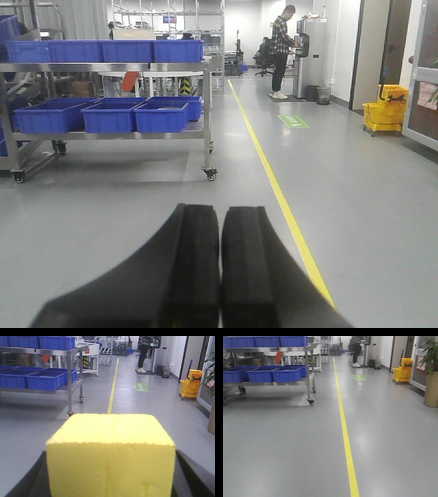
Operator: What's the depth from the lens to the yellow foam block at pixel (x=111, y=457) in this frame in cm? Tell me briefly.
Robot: About 8 centimetres.
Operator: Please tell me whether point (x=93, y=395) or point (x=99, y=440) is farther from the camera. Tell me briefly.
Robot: Point (x=93, y=395), I'd say.
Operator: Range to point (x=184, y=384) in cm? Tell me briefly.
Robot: Close to 355 centimetres.
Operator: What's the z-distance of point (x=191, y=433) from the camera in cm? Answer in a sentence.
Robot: The depth is 237 centimetres.
